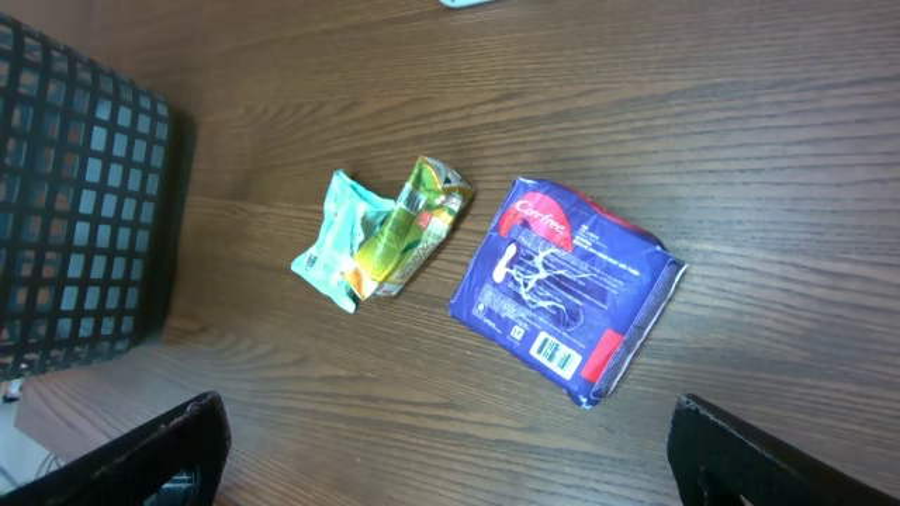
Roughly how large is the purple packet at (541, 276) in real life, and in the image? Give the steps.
True size ≈ 13.0 cm
Endpoints: (482, 242), (644, 336)
Apparent size = sqrt((644 - 482)^2 + (336 - 242)^2) = 187 px
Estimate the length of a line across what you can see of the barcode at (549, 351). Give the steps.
True size ≈ 3.2 cm
Endpoints: (534, 341), (575, 368)
Apparent size = sqrt((575 - 534)^2 + (368 - 341)^2) = 49 px
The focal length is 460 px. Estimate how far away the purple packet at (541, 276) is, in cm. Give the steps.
Depth = focal length * true size / apparent size = 460 * 13.0 / 187 = 32.0 cm
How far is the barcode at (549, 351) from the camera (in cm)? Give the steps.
Depth = focal length * true size / apparent size = 460 * 3.2 / 49 = 30.0 cm
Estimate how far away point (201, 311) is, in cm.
58.3
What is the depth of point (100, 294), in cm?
53.1
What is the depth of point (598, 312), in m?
0.30
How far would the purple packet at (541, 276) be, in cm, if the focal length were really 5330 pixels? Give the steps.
Depth = focal length * true size / apparent size = 5330 * 13.0 / 187 = 370.5 cm
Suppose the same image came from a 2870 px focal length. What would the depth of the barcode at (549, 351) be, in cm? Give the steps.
Depth = focal length * true size / apparent size = 2870 * 3.2 / 49 = 187.4 cm
